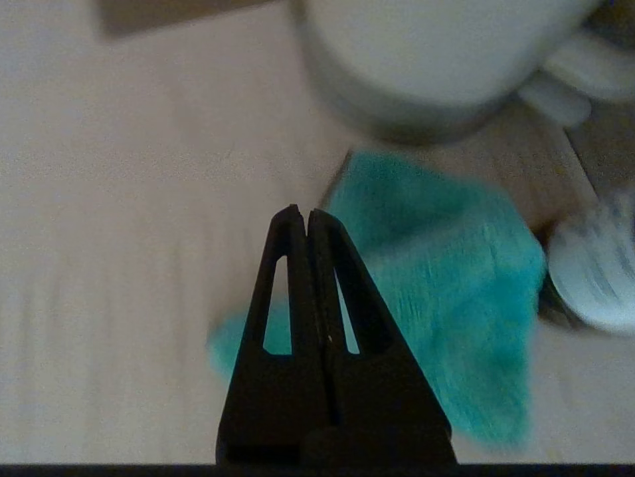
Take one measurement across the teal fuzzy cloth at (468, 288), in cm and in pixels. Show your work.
True size ≈ 14.0 cm
Edge pixels: (391, 155), (529, 394)
Size in the image = sqrt((529 - 391)^2 + (394 - 155)^2) = 276 px
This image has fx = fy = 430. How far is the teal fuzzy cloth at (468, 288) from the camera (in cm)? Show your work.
Depth = focal length * true size / size in the image = 430 * 14.0 / 276 = 21.8 cm
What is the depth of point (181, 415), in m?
0.23
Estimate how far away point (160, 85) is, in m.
0.27
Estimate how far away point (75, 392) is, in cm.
23.1
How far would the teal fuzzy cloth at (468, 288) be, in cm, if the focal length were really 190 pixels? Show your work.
Depth = focal length * true size / size in the image = 190 * 14.0 / 276 = 9.6 cm
